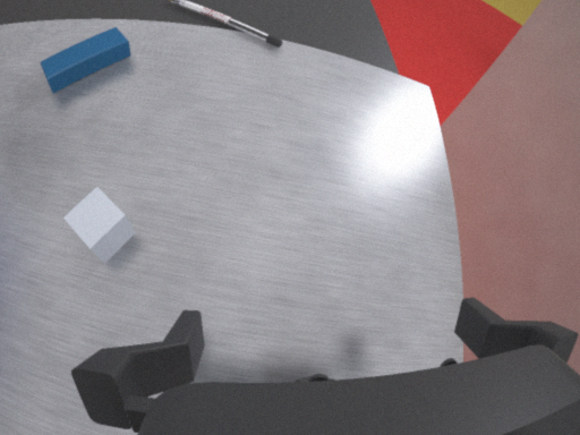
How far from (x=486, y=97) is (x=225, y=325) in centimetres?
61.7

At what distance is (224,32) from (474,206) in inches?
20.38

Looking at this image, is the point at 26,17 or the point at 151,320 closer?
the point at 151,320

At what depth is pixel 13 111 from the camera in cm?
17.5

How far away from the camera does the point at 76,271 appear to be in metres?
0.146

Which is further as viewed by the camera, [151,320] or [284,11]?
[284,11]

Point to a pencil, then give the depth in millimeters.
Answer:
[228, 20], 257 millimeters

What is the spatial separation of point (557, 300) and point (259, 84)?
46.0 centimetres

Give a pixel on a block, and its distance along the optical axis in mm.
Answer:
(85, 58), 189 mm

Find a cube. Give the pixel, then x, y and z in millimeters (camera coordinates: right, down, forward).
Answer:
[100, 224], at (-92, 3, 137)

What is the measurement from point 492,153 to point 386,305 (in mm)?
477

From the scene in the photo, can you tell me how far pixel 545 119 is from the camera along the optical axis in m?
0.374

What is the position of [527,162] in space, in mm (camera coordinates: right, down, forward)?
(384, -90, 415)

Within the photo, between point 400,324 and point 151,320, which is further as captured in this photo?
point 400,324

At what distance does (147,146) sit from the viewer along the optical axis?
0.618 ft

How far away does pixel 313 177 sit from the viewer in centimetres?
20.6

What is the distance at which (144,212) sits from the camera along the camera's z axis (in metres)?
0.170

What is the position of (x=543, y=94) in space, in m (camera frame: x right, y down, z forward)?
(0.405, -0.195, 0.374)

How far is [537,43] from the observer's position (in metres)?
0.369

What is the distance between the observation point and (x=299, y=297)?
171 millimetres
